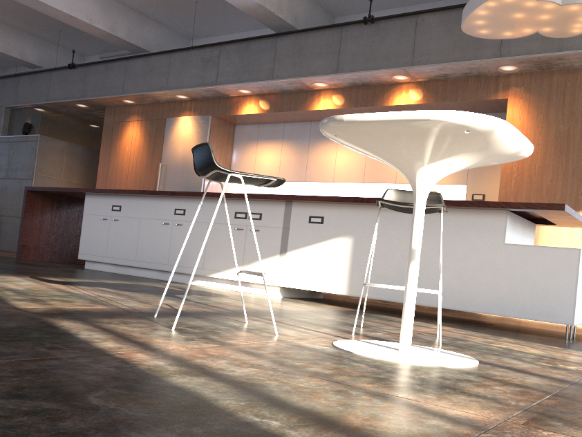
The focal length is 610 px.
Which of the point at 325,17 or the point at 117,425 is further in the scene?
the point at 325,17

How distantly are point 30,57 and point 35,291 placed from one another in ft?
29.7

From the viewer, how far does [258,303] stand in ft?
15.2

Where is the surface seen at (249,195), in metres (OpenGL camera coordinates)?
(-0.40, 0.22, -5.94)

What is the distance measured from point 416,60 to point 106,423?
6.54 m

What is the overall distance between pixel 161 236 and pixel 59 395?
5.53 m

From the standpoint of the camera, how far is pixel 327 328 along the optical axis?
3297 mm

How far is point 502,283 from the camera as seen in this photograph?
458cm

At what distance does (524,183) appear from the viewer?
6629 mm

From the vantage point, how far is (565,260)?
4.34 meters

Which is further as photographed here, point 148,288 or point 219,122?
point 219,122

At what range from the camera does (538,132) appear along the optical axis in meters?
6.62

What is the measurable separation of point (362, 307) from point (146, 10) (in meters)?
6.35

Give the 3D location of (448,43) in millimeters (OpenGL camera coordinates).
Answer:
(1751, 1941, -6833)

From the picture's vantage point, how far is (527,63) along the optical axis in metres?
6.53

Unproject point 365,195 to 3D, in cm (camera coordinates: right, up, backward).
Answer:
(105, 33, -865)

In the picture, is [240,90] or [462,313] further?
[240,90]

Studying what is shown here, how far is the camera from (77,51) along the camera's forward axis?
1212 cm

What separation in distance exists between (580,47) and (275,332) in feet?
16.1

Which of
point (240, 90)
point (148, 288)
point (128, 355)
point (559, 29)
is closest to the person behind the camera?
point (128, 355)

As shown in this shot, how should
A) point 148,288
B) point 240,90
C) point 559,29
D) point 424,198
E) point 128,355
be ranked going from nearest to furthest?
point 128,355 → point 424,198 → point 148,288 → point 559,29 → point 240,90

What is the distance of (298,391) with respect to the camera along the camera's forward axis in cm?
159

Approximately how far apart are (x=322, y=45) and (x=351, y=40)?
0.42 meters
